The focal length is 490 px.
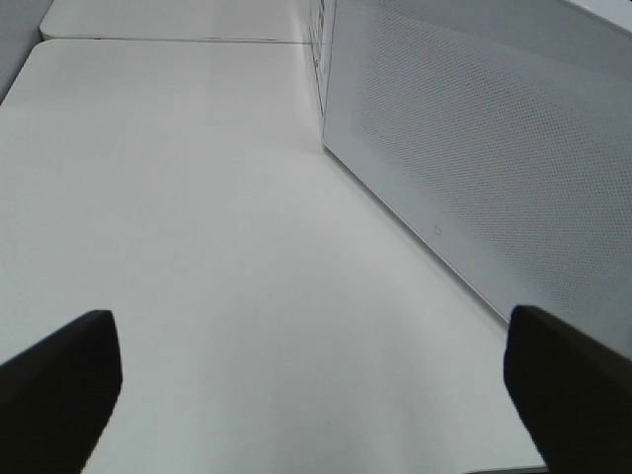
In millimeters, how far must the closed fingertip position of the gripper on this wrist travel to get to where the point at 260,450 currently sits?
247

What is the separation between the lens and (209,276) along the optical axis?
0.422 meters

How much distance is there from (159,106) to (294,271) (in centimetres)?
28.6

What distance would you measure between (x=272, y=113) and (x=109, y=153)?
0.617ft

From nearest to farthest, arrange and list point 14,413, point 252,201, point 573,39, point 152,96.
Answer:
1. point 14,413
2. point 573,39
3. point 252,201
4. point 152,96

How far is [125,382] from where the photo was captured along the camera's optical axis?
1.165ft

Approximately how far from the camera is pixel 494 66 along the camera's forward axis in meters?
0.316

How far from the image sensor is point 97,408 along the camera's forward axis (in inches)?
4.26

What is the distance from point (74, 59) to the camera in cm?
63.2

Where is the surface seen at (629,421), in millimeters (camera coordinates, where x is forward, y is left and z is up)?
(80, -51, -33)

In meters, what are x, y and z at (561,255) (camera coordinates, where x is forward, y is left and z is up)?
(0.325, -0.164, -0.026)

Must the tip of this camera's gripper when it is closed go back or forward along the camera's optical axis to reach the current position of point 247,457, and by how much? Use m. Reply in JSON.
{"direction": "forward", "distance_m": 0.206}

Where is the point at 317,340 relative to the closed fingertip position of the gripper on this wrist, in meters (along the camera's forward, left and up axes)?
(0.267, -0.003, -0.067)

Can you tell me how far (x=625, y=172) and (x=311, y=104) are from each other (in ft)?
1.288

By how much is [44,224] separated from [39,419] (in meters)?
0.413

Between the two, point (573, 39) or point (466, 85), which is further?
point (466, 85)

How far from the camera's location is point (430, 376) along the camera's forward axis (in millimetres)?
374

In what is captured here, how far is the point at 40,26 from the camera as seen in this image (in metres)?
0.678

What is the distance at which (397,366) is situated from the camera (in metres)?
0.377

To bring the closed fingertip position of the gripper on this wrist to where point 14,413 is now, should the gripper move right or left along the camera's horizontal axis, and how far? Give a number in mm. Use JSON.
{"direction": "left", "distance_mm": 49}

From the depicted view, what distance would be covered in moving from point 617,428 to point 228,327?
33.4 centimetres

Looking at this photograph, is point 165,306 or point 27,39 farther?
point 27,39

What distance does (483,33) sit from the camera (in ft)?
1.028

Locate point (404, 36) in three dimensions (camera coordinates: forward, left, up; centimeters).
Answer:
(37.2, -6.9, 13.6)

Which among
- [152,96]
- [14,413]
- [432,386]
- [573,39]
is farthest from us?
[152,96]

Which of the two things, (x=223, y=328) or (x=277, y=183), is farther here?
(x=277, y=183)

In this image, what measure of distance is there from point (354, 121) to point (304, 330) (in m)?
0.206
